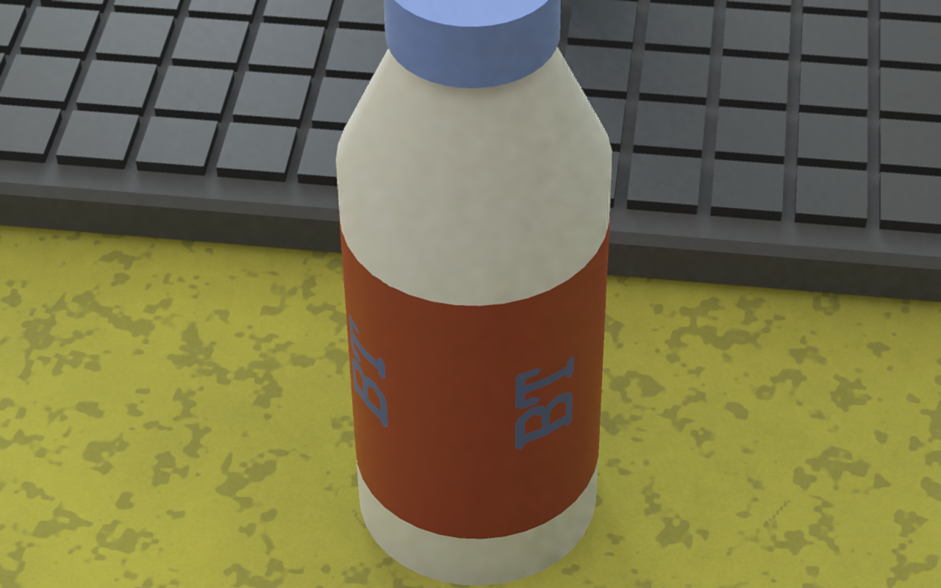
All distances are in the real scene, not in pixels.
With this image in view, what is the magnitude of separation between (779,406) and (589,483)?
0.06 meters

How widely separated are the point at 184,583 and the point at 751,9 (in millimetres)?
212

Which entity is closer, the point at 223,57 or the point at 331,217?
the point at 331,217

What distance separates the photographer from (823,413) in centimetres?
48.8

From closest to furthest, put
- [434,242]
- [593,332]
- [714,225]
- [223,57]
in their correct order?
[434,242], [593,332], [714,225], [223,57]

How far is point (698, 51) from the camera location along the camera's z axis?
21.71 inches

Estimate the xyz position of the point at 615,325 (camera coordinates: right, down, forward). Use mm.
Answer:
(33, 7, 507)

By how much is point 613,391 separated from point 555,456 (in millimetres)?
60

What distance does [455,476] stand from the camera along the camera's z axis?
0.43 m

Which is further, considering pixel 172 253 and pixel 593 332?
pixel 172 253

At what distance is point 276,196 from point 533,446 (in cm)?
11.7

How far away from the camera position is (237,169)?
1.707 ft

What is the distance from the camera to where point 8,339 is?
0.51 m

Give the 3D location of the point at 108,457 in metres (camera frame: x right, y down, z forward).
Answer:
(-0.077, 0.035, 0.481)

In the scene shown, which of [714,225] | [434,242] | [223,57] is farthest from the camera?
[223,57]

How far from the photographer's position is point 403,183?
0.39 m

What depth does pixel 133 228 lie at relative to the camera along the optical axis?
0.53m

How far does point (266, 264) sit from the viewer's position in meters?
0.52

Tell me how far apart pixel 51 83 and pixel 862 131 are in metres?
0.19

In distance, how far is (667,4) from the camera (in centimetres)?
56.2

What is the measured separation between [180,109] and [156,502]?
10.8 cm

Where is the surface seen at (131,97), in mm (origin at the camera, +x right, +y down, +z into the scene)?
(-81, -47, 539)
